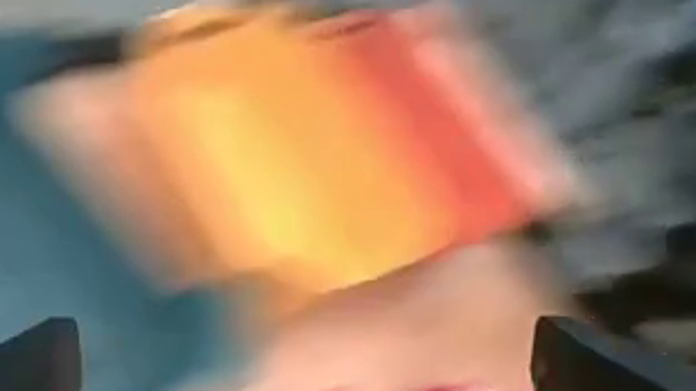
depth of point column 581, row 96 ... 3.1 m.
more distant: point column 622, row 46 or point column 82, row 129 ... Point column 622, row 46.
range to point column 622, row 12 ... 3.2 m.
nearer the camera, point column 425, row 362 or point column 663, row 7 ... Point column 425, row 362.
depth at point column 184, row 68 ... 0.5 m.
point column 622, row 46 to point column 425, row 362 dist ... 2.9 m.
